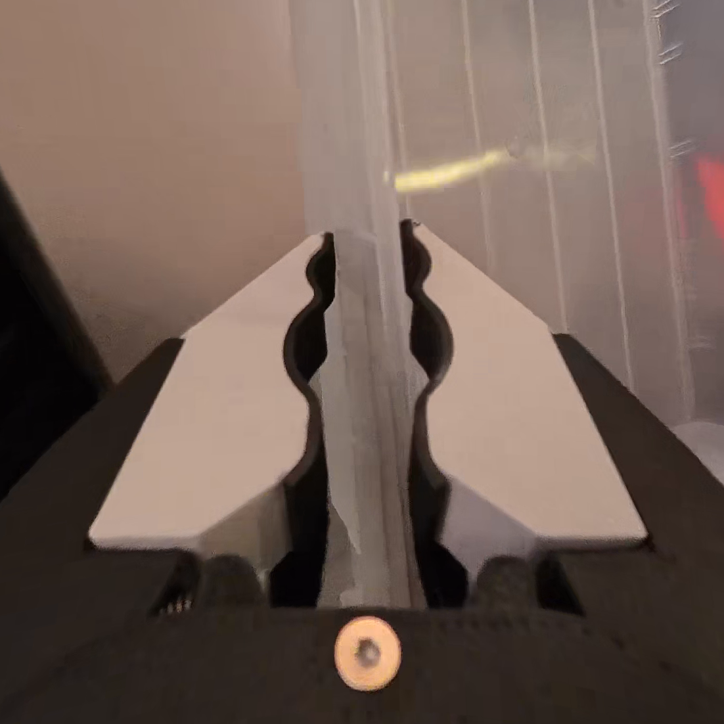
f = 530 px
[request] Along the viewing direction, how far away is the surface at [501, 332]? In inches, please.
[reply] It's 3.7 in away.
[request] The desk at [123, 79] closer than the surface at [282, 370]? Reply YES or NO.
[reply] NO
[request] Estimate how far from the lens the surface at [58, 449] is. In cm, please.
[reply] It's roughly 7.7 cm from the lens.
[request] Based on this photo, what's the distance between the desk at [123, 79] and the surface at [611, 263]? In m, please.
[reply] Roughly 0.368 m.
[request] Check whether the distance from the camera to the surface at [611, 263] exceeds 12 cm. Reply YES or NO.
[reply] YES
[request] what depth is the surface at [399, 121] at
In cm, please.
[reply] It's about 19.2 cm away.
